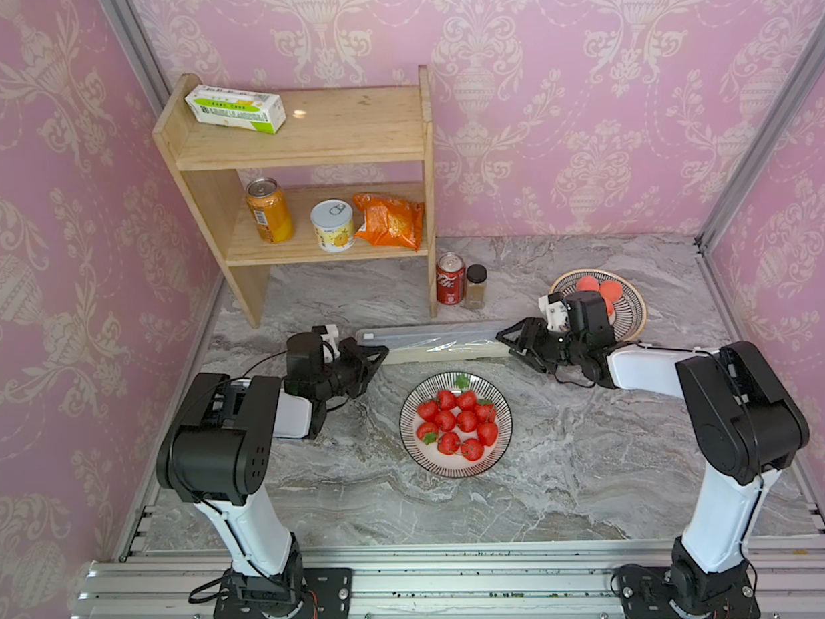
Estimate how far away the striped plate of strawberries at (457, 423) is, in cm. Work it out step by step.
Edges: (400, 423), (514, 423)
Actual size ≈ 20.6 cm
Size in pixels = 514 − 400 = 114 px
Focal length ≈ 500 px
Distance from the camera = focal length × actual size / size in pixels = 500 × 20.6 / 114 = 90.4 cm
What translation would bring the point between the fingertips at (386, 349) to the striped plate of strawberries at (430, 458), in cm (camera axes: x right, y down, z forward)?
8.6, 18.0, -8.9
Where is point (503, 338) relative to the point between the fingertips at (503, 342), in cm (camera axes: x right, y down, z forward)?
-0.5, -1.2, -3.8
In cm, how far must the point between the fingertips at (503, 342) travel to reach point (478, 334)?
5.5
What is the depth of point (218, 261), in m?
0.901
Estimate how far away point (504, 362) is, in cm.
101.3
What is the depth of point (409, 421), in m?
0.906
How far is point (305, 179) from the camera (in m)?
1.131
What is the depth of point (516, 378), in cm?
98.9
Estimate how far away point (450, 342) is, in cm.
97.3
